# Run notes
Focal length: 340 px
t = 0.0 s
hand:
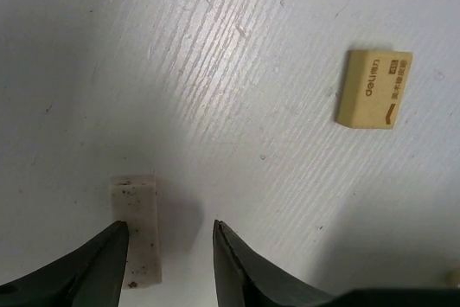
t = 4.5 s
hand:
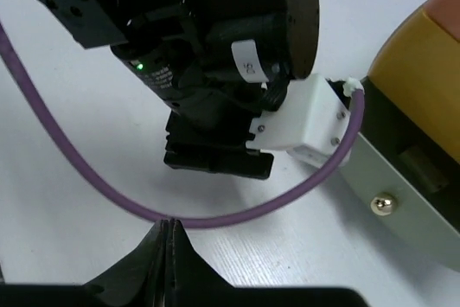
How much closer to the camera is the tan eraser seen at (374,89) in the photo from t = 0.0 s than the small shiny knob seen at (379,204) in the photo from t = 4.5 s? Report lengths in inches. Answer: 7
